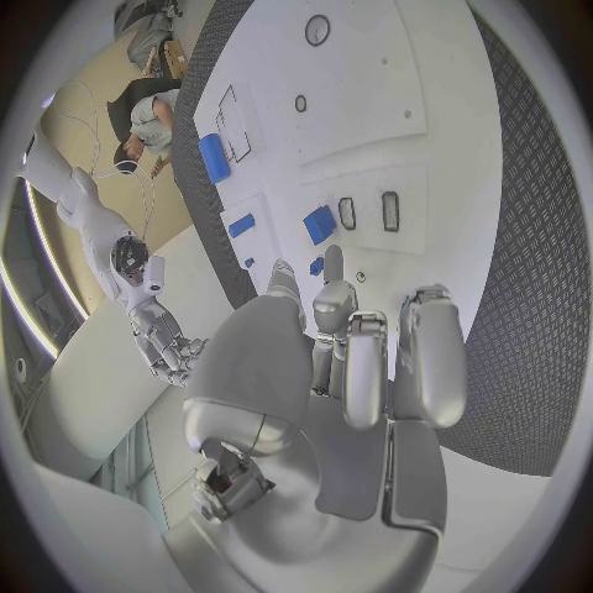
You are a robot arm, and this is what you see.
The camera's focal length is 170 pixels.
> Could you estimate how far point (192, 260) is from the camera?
about 122.3 centimeters
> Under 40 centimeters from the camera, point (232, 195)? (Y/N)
Y
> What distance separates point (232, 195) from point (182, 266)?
about 125.8 centimeters
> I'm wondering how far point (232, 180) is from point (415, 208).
about 24.2 centimeters
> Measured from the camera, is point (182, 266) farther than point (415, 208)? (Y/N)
Y
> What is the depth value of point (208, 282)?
about 138.0 centimeters
